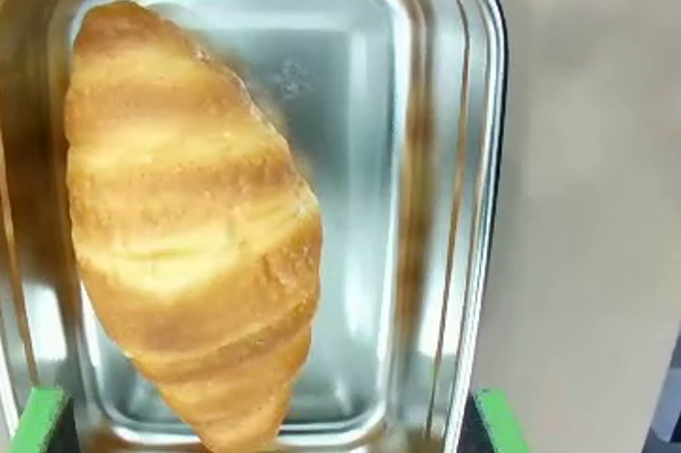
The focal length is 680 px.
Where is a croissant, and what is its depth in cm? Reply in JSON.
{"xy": [195, 248], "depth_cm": 16.5}
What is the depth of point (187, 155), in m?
0.165
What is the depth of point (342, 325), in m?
0.229
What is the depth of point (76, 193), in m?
0.173
